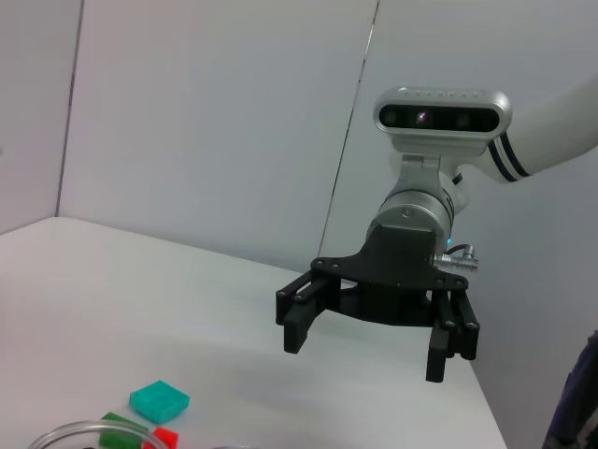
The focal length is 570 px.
depth reading for the teal block at [159, 401] = 421 millimetres
point [53, 43] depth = 741 millimetres
depth difference (point [45, 140] farther than point [40, 424]) = 390 millimetres
camera range to point [491, 210] = 818 millimetres
point [51, 139] observed depth = 793 millimetres
farther from viewpoint point [269, 324] vs point [521, 260] = point [521, 260]
